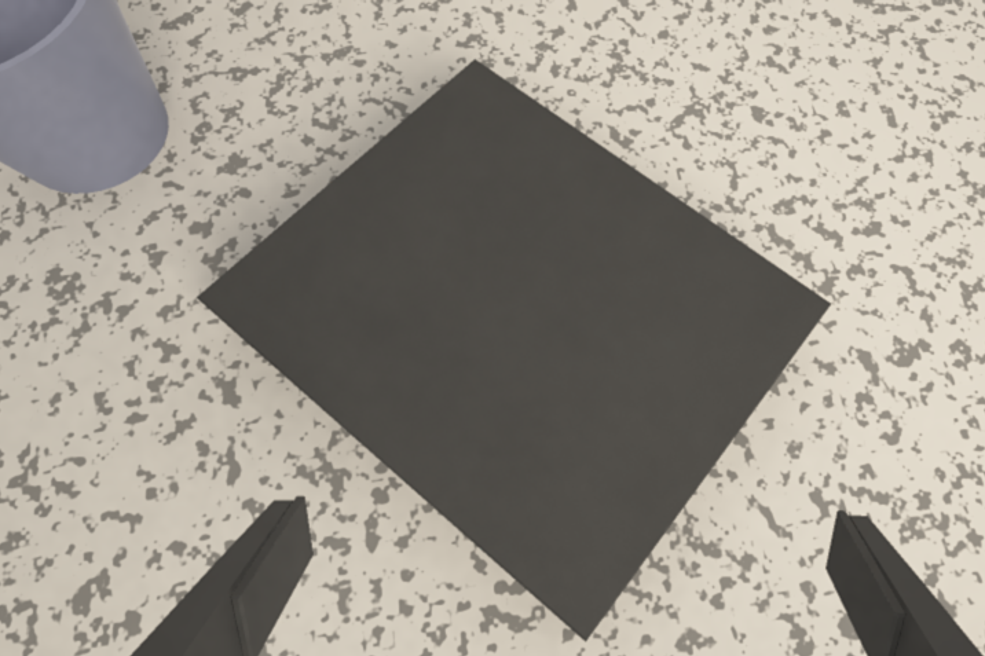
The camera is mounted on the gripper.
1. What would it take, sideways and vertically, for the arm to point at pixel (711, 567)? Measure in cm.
5 centimetres to the right; 10 centimetres down.
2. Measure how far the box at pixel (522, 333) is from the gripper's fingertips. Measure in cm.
14 centimetres.
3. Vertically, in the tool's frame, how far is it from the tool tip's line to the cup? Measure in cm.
6 centimetres up.
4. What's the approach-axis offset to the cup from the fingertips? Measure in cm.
17 centimetres.
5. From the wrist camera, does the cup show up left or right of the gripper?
Left.
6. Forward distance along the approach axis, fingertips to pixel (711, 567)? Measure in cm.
11 centimetres.
